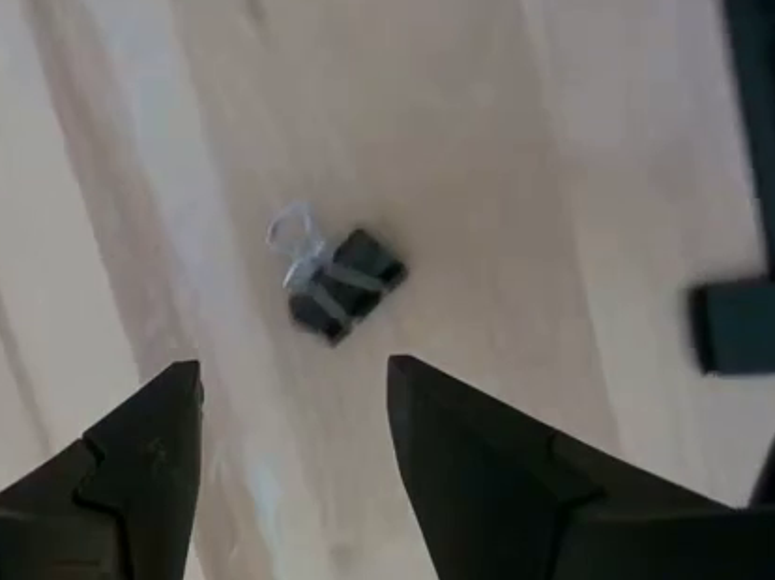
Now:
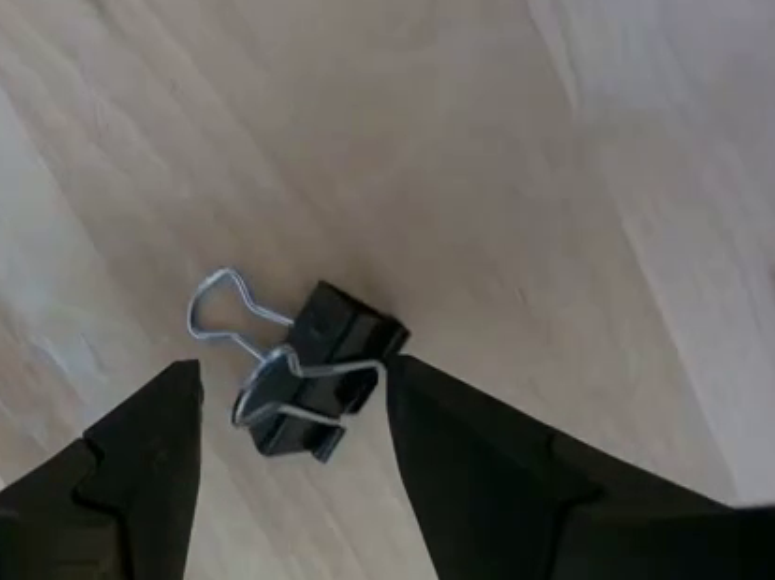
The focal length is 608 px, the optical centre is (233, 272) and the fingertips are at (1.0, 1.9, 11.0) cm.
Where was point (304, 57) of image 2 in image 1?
[378, 80]
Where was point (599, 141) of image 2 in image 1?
[567, 174]
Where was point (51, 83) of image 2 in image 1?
[219, 69]
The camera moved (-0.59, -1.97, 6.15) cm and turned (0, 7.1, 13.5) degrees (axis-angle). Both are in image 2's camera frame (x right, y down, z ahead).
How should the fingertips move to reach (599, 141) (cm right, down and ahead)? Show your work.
Same point in image 1: (567, 174)
Lens distortion: small
Without the rotation = (567, 174) rotated by (0, -7.1, -13.5) degrees = (446, 117)
Parallax in x = 446 - 599 = -153 px
Pixels from centre = 446 - 233 = 213 px
Depth = (focal length * move right - pixels from centre * move ahead) / parallax = (608 * (-0.59) - 213 * 6.15) / (-153) = (-358.72 - 1309.95) / (-153) = -1668.67 / (-153) = 10.9 cm
Right of the camera = (x - centre x) * depth / focal length = (599 - 233) * 10.9 / 608 = 6.6 cm
Down from the camera = (y - centre y) * depth / focal length = (141 - 272) * 10.9 / 608 = -2.3 cm
Offset = (right, down, depth) - fingertips = (6.6, -2.3, 10.9) - (1.0, 1.9, 11.0) = (5.6, -4.2, -0.1) cm
If I closed now, would that point be between the fingertips? no
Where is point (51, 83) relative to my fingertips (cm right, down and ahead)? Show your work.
Same point in image 1: (219, 69)
Lens distortion: small
Without the rotation = (219, 69) rotated by (0, -7.1, -13.5) degrees = (96, 84)
Parallax in x = 96 - 51 = 45 px
Pixels from centre = 96 - 233 = -137 px
Depth = (focal length * move right - pixels from centre * move ahead) / parallax = (608 * (-0.59) - (-137) * 6.15) / 45 = (-358.72 - (-842.55)) / 45 = 483.83 / 45 = 10.8 cm
Right of the camera = (x - centre x) * depth / focal length = (51 - 233) * 10.8 / 608 = -3.2 cm
Down from the camera = (y - centre y) * depth / focal length = (83 - 272) * 10.8 / 608 = -3.4 cm
Offset = (right, down, depth) - fingertips = (-3.2, -3.4, 10.8) - (1.0, 1.9, 11.0) = (-4.2, -5.3, -0.2) cm
If I closed now, would that point be between the fingertips? no
